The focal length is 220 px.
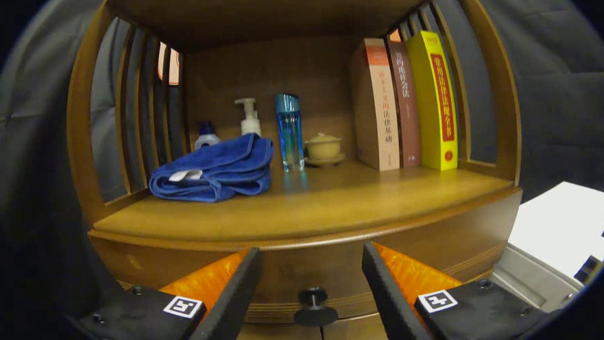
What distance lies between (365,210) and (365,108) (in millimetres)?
285

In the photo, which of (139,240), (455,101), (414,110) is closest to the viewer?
(139,240)

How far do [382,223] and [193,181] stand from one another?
0.788 feet

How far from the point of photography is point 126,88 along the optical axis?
263mm

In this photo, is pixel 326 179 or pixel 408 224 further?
pixel 326 179

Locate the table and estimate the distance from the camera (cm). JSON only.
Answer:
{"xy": [299, 206], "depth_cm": 24.8}

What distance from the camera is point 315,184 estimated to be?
1.112 ft

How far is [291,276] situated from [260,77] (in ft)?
1.623

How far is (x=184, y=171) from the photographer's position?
0.921ft

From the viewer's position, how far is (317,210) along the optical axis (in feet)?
0.765

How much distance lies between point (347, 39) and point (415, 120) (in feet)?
1.072

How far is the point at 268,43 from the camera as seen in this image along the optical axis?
1.577ft

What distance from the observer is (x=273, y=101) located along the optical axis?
51.0cm

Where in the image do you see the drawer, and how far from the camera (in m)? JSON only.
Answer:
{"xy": [299, 275], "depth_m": 0.172}

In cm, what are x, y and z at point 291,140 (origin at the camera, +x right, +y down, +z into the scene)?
(-2.4, -7.2, 48.3)

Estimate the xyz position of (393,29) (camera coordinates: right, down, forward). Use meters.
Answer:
(0.227, -0.396, 0.416)

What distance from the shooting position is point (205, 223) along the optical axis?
216 mm

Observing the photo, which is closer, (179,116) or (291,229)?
(291,229)

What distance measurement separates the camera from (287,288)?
0.175 metres

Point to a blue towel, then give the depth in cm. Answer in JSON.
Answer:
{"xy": [214, 172], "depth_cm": 29.3}
